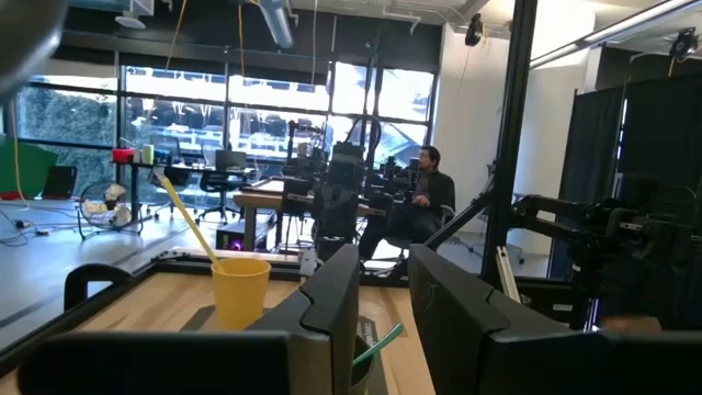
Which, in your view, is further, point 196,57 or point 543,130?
point 196,57

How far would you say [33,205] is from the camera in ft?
13.62

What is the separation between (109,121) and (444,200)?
13.632 ft

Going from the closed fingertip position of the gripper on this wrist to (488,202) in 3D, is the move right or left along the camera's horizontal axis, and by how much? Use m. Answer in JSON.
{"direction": "right", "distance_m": 0.285}

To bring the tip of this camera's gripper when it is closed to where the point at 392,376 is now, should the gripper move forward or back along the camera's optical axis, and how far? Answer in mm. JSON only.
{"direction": "forward", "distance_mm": 354}

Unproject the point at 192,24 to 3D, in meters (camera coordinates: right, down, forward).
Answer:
(-1.956, -2.139, 4.275)

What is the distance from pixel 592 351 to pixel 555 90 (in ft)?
14.03

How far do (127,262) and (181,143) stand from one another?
186.4 centimetres

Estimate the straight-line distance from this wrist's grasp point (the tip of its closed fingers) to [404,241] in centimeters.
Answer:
288.1

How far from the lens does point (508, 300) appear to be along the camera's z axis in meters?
0.07

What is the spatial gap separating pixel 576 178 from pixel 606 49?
2.54 meters

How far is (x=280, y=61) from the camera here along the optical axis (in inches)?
172.23

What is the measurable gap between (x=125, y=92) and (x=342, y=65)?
8.874 feet

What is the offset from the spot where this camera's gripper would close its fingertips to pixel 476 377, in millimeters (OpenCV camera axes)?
(11, 12, -48)

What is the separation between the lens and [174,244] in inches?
145.31

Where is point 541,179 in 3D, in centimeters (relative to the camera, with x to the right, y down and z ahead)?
(193.0, -22.1, 363.4)

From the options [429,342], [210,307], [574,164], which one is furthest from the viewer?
[574,164]

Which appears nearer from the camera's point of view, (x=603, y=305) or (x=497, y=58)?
(x=603, y=305)

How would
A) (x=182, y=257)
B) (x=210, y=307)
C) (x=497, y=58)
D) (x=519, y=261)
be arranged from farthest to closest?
(x=497, y=58)
(x=519, y=261)
(x=182, y=257)
(x=210, y=307)

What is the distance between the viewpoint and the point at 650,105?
2262mm

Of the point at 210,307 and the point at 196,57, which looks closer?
the point at 210,307

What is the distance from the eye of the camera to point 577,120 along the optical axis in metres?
2.83

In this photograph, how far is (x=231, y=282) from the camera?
0.48m

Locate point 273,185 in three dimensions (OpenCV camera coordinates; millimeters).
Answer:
(-515, -96, 2292)

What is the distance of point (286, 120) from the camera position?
4460 millimetres

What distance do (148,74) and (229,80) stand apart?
998 millimetres

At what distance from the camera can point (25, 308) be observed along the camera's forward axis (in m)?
2.16
